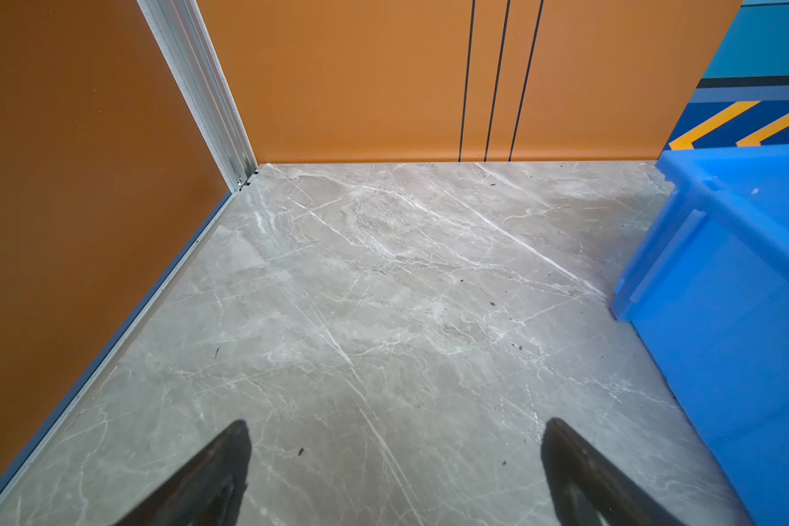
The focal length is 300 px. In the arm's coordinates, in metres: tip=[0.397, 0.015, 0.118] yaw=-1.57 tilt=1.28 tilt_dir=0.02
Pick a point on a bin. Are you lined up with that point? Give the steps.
Bin: pixel (727, 290)
Spot straight below the gripper: (406, 509)
Gap right in the picture ≈ 0.167 m
Gap up in the picture ≈ 0.068 m
Picture right, in the arm's axes = (cos(yaw), sin(yaw)) = (cos(-1.57), sin(-1.57)) = (0.001, -1.000)
Picture up, in the arm's axes = (-sin(yaw), cos(yaw)) = (1.000, 0.001)
Move = gap right × picture right + gap up × picture up = 0.167 × (0.001, -1.000) + 0.068 × (1.000, 0.001) = (0.068, -0.167) m
Target = tip + move = (0.397, 0.015) + (0.068, -0.167) = (0.465, -0.152) m
Distance to move = √(0.068² + (-0.167)²) = 0.180 m
Lined up (within 0.02 m)? 0.180 ≥ 0.02, so no
